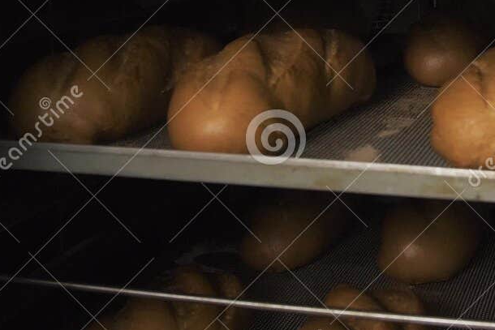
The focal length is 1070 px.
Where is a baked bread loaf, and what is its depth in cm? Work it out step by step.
Position in the image: (111, 86)
Endpoints: (12, 122), (217, 41)
Apparent size = sqrt((217 - 12)^2 + (122 - 41)^2) = 220 px
True size ≈ 20.0 cm
Distance = focal length * true size / apparent size = 1070 * 20.0 / 220 = 97.3 cm
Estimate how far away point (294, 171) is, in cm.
86.6
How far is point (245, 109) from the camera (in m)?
0.914
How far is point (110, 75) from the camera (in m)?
0.975
